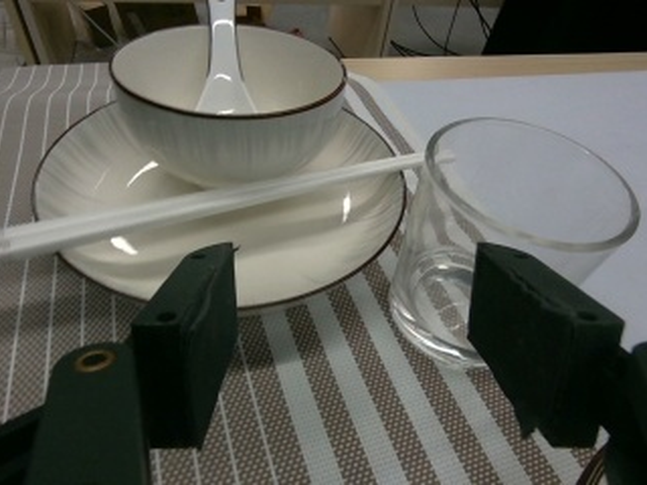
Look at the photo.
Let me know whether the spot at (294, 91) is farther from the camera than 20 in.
Nope.
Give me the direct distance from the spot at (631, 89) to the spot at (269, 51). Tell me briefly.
Close to 14.8 in.
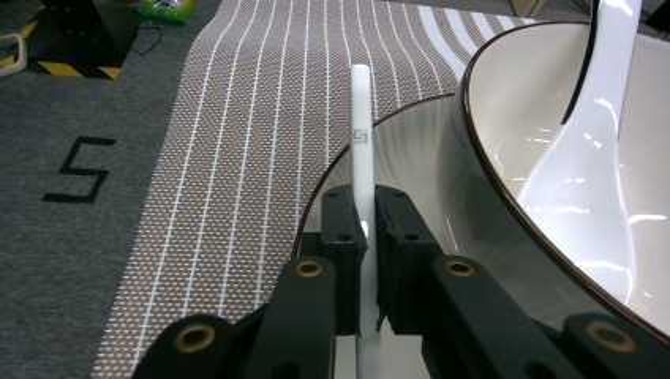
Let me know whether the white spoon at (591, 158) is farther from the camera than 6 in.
Nope.
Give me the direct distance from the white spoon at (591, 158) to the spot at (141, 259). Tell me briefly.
Close to 6.6 in.
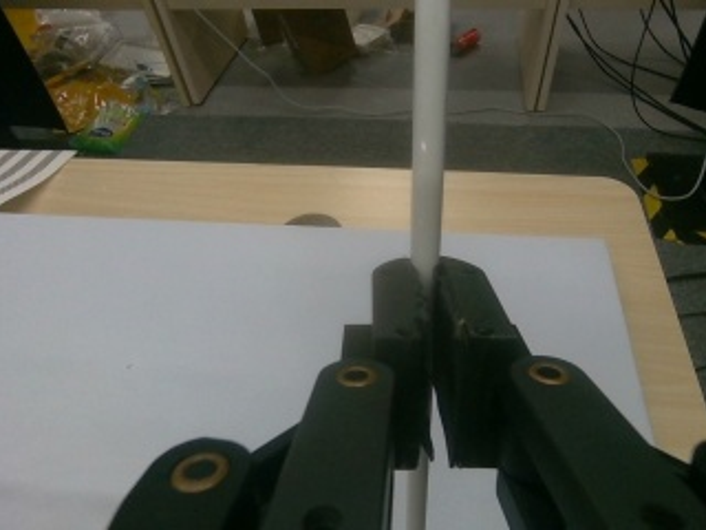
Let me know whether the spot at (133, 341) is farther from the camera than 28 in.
Nope.
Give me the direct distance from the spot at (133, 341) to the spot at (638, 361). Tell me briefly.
Close to 11.9 in.
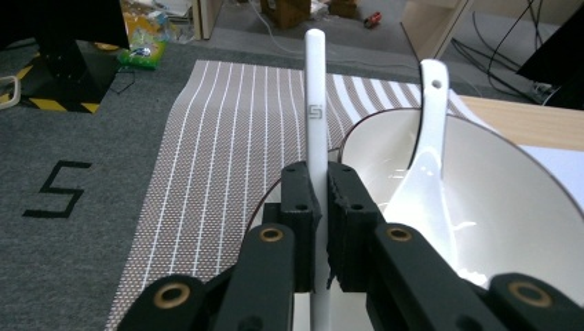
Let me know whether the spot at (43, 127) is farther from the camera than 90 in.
Nope.
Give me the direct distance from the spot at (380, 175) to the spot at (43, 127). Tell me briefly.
Close to 48.6 in.
